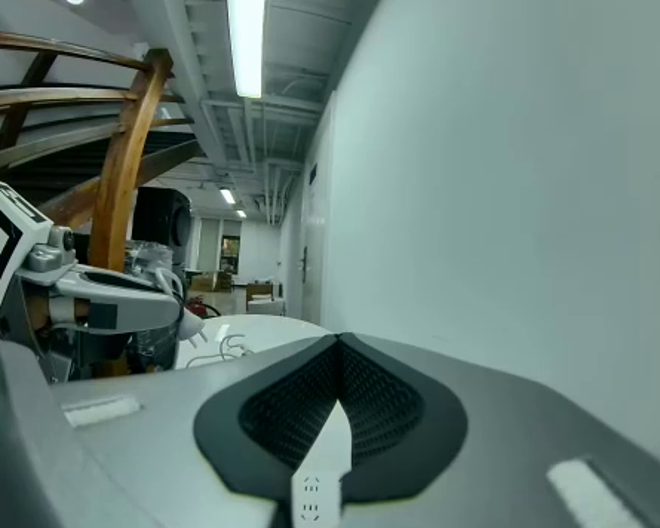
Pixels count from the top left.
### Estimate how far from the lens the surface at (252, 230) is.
425.3 cm

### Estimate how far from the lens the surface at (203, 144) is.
220.6 cm

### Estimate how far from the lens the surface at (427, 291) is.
43.0 cm

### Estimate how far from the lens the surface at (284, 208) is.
376.7 cm

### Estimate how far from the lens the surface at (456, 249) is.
35.6 cm

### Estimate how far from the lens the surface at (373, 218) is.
67.2 cm

